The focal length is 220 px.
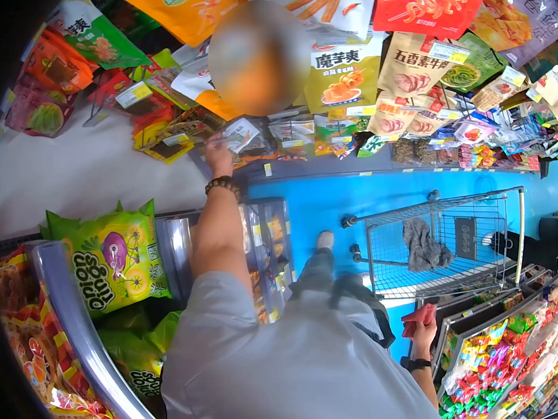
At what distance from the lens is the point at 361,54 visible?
0.308 meters

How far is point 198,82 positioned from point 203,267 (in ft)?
1.157

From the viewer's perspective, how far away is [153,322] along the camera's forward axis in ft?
1.140

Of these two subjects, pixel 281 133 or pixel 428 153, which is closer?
pixel 281 133

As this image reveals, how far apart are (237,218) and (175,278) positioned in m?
0.190

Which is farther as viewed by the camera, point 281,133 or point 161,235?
point 281,133

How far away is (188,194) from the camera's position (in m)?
1.147

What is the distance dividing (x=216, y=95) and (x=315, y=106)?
9.33 inches

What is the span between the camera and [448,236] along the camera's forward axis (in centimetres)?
94.8

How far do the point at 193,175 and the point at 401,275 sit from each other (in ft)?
4.287

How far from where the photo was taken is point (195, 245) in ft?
1.289

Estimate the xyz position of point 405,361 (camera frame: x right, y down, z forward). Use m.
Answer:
(0.370, 0.475, 0.453)

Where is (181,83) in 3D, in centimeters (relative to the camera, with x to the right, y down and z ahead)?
(-19.6, -23.6, 32.8)

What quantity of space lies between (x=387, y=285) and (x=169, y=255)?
1.004 m

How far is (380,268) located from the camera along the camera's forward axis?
105.7 cm

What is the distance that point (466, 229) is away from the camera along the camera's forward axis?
0.798 metres

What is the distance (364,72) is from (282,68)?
24.3 cm

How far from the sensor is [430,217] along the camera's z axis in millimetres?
1056

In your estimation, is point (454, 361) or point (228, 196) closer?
point (228, 196)

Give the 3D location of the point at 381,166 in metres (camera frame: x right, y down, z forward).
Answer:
(0.664, -0.289, 1.276)

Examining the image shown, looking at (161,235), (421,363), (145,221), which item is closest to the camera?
(145,221)

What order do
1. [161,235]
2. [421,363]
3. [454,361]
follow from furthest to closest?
[454,361], [421,363], [161,235]

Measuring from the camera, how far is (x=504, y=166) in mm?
991
